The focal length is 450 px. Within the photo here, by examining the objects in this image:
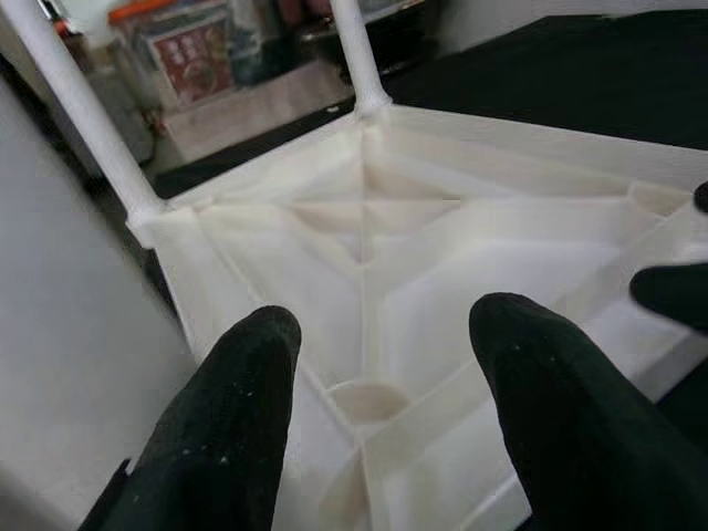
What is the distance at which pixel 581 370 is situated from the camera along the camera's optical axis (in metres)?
0.07

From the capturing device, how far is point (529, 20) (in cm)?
90.8

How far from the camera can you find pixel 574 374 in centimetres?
6.6

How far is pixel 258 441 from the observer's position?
2.66 inches

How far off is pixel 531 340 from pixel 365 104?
562 mm

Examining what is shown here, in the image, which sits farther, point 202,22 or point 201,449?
point 202,22

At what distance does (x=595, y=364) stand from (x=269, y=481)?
0.176 feet

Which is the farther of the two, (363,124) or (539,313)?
(363,124)

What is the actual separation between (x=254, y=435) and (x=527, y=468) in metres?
0.05

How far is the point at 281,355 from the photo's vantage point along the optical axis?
84 millimetres

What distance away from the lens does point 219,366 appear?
2.85 inches

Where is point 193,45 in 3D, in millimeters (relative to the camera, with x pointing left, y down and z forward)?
(427, -573, 1179)

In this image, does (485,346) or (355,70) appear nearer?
(485,346)

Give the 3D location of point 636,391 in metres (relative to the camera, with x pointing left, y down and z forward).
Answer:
(-0.040, 0.018, 0.064)

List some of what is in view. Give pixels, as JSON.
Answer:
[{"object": "round socket", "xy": [358, 399]}]

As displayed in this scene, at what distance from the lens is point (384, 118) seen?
0.57 m

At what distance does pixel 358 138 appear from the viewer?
22.32 inches
